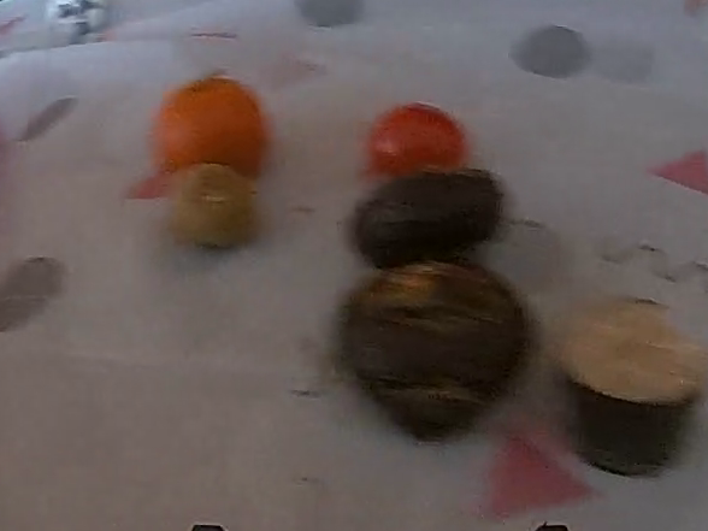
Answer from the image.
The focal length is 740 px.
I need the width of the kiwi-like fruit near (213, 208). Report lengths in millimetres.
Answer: The width across the kiwi-like fruit near (213, 208) works out to 27 mm.
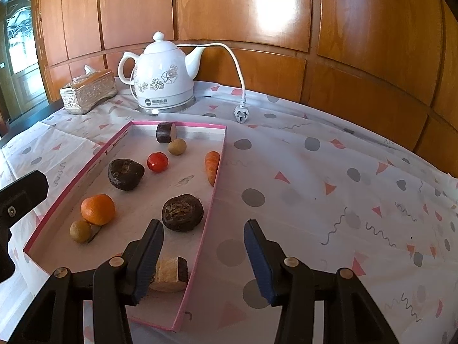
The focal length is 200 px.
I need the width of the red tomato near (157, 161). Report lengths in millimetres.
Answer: The width across the red tomato near (157, 161) works out to 31 mm.
